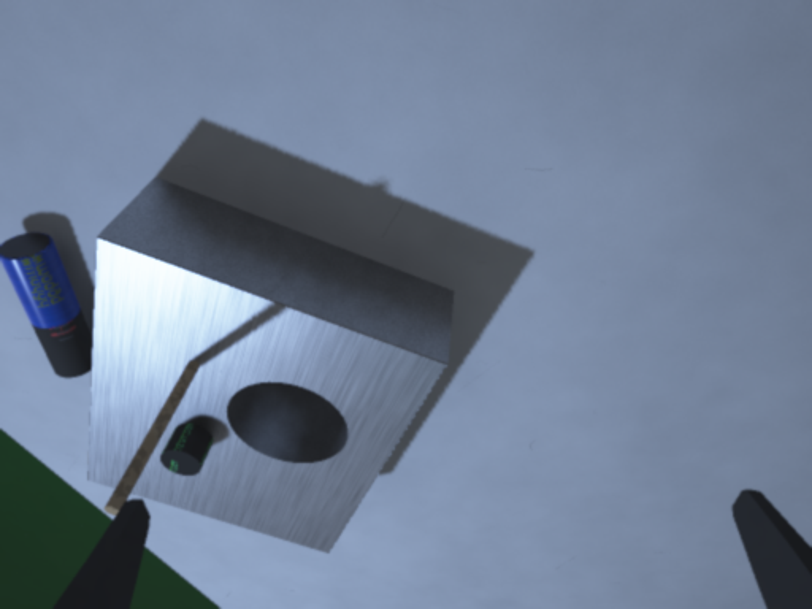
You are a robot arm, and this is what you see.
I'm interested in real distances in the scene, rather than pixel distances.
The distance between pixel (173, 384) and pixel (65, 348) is 7cm.
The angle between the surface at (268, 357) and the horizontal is 0°.
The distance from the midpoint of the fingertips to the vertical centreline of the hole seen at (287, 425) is 12cm.
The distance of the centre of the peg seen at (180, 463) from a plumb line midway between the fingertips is 16cm.
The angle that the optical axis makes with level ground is 51°.
